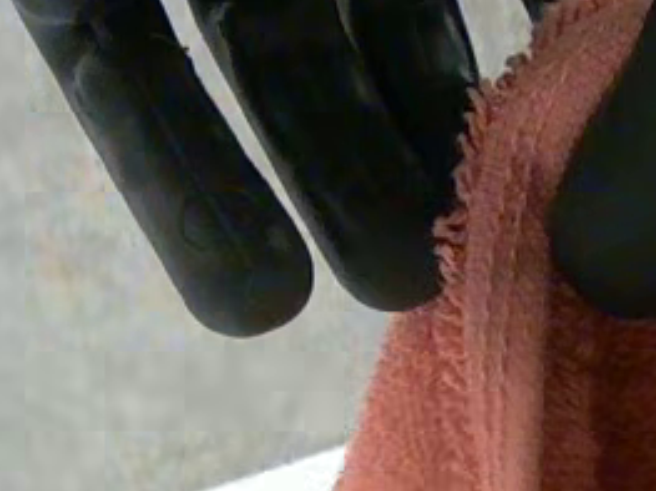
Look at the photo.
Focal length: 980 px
The spot at x=93, y=452: more than 30 cm from the lens or not? (yes/no)
=> yes
At what distance from the camera does the spot at x=73, y=238 appear? A rough figure will do.
=> Roughly 64 cm from the viewpoint.
How far away from the viewer does the spot at x=347, y=355 sit? A rough figure will do.
=> Looks like 66 cm.
